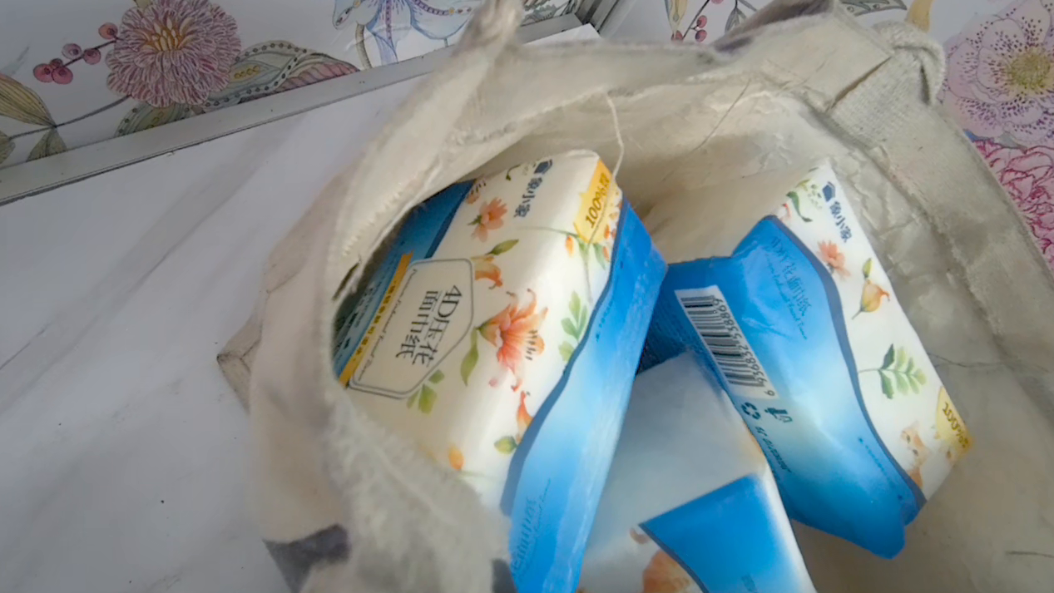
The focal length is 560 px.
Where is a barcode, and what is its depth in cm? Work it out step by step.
Pixel: (705, 306)
Edges: (695, 289), (750, 389)
Apparent size = √((750 − 695)² + (389 − 289)²) = 114 px
Real size ≈ 4.1 cm
Depth = focal length × real size ÷ apparent size = 560 × 4.1 ÷ 114 = 20.1 cm
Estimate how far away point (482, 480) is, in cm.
11.2
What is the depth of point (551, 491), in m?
0.124
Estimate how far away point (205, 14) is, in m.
0.369
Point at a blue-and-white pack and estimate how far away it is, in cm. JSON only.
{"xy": [777, 299], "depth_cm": 18.9}
